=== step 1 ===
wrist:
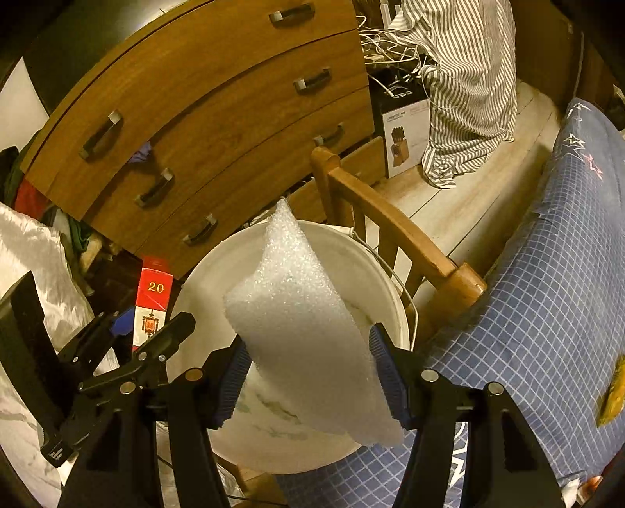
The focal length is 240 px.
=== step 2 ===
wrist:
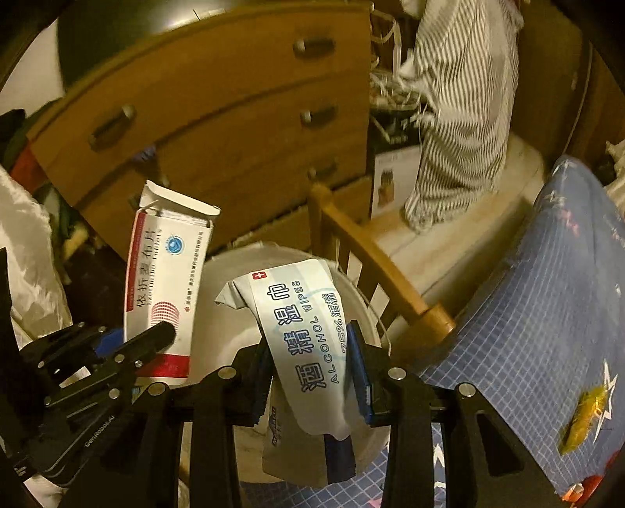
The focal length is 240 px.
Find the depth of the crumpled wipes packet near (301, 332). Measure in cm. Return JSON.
{"value_cm": 10.3}
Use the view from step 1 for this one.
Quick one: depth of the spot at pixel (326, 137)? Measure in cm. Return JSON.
{"value_cm": 58.1}
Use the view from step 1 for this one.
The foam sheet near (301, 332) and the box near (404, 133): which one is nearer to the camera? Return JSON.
{"value": "foam sheet"}
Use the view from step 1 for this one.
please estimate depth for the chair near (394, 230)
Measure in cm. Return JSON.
{"value_cm": 22.5}
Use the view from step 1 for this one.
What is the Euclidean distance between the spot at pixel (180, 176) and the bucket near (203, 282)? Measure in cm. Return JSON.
{"value_cm": 31.4}
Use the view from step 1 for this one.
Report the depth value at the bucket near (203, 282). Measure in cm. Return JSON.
{"value_cm": 25.0}
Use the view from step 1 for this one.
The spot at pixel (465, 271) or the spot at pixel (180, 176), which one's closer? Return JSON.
{"value": "spot at pixel (465, 271)"}
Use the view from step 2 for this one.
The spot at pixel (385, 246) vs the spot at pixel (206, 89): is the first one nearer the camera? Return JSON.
{"value": false}
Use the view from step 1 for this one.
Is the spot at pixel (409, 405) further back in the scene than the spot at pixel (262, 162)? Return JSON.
{"value": false}
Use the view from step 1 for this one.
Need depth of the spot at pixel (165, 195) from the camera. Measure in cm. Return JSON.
{"value_cm": 43.2}
